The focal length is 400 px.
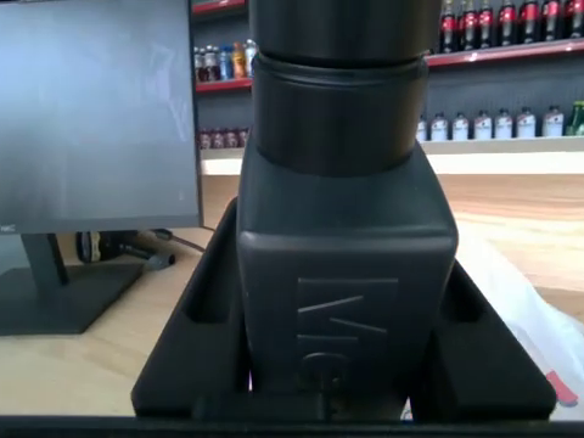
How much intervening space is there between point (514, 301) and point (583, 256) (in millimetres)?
241

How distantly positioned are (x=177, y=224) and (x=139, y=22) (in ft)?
0.785

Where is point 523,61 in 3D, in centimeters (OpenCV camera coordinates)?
(87.6, -59.6, 149.7)

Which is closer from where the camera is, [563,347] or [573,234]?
[563,347]

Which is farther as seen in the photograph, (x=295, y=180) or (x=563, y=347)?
(x=563, y=347)

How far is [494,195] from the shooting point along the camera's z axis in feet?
1.507

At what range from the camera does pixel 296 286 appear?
0.212 ft

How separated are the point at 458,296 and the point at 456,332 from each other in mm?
14

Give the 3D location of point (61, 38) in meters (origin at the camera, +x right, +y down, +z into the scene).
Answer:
(-0.275, -0.216, 0.472)

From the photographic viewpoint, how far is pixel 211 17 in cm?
171.9

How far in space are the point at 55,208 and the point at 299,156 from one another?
0.523m

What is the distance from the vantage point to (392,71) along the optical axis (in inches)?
2.42

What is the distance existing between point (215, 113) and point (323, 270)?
6.409 ft

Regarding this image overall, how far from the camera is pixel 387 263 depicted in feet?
0.202

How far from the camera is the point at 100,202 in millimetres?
492

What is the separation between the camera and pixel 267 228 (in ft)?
0.199

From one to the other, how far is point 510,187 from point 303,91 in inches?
18.11

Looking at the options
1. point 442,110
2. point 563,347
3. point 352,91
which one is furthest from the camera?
point 442,110

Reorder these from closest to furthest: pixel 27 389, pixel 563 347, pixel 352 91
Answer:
pixel 352 91
pixel 563 347
pixel 27 389

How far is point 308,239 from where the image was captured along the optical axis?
0.060 m

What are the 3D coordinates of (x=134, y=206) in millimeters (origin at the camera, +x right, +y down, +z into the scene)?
(-193, -15, 486)

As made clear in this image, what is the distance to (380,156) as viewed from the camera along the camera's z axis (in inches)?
2.68

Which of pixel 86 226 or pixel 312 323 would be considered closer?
pixel 312 323
